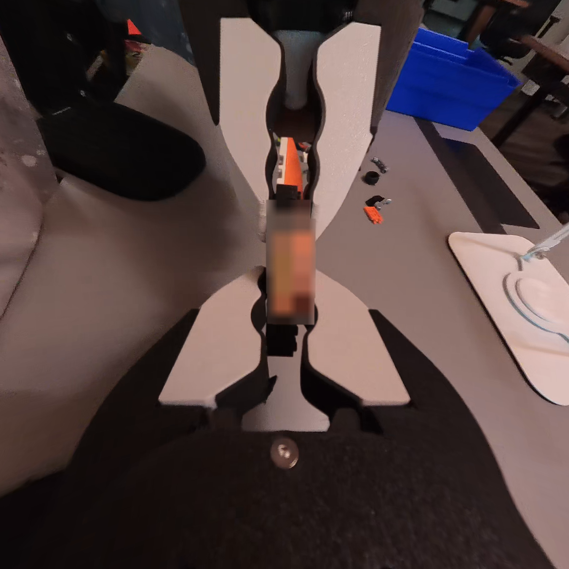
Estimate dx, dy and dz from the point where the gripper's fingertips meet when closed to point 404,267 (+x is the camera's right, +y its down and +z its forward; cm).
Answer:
(14.8, -1.2, 15.0)

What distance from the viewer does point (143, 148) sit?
0.918ft

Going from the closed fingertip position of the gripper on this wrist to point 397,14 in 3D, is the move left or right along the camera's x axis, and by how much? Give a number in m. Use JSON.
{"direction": "right", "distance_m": 0.046}

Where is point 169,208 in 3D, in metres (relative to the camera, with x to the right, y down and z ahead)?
(-0.129, -0.085, 0.266)

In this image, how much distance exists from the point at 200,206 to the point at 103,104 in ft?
0.641

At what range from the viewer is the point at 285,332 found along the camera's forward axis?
109 millimetres

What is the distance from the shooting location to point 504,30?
2658mm

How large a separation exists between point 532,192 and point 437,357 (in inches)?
19.02

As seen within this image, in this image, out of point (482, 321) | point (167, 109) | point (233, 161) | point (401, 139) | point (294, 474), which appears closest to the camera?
point (294, 474)

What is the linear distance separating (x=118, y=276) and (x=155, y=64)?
444mm

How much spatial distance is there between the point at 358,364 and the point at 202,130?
404 mm

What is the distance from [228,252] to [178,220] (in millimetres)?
68

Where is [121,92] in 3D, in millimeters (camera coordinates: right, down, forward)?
(-245, -288, 359)

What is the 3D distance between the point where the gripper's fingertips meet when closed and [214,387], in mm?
89

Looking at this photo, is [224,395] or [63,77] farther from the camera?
[63,77]

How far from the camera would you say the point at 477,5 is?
2.168m

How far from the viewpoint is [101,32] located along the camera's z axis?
0.586 m

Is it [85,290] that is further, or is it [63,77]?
[63,77]

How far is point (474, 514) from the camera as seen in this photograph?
1.64 inches

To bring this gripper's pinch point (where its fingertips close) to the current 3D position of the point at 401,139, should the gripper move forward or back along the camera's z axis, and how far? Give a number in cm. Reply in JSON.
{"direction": "forward", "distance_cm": 32.9}

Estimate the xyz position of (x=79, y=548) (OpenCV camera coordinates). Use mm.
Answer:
(-33, 42, 38)

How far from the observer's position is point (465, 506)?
4.2 centimetres

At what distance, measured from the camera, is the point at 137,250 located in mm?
232

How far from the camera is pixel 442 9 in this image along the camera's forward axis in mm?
4041

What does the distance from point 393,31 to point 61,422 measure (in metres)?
0.279

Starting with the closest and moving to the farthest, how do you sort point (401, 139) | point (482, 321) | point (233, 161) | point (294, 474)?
point (294, 474), point (233, 161), point (482, 321), point (401, 139)
